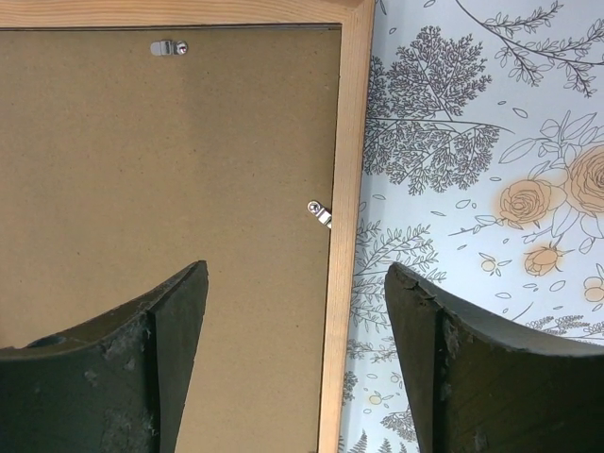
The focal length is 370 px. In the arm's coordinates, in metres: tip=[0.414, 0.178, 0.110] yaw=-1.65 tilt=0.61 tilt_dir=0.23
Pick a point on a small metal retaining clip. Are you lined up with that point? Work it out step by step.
Small metal retaining clip: pixel (321, 213)
Going straight down, the gripper lands at: (326, 211)
Offset right in the image ~ -0.004 m
Offset up in the image ~ -0.002 m
Image right, in the arm's axes = (cos(yaw), sin(yaw)) = (cos(-1.65), sin(-1.65)) = (-0.079, -0.997)
Image up, in the arm's axes = (-sin(yaw), cos(yaw)) = (0.997, -0.079)
Move = offset right * image right + offset up * image up = -0.004 * (-0.079, -0.997) + (-0.002) * (0.997, -0.079) = (-0.002, 0.004) m
Target = tip + move = (0.414, 0.178) + (-0.002, 0.004) = (0.412, 0.182) m
Distance to move = sqrt((-0.002)**2 + 0.004**2) = 0.004 m
Lined up (within 0.02 m)? 0.004 < 0.02, so yes
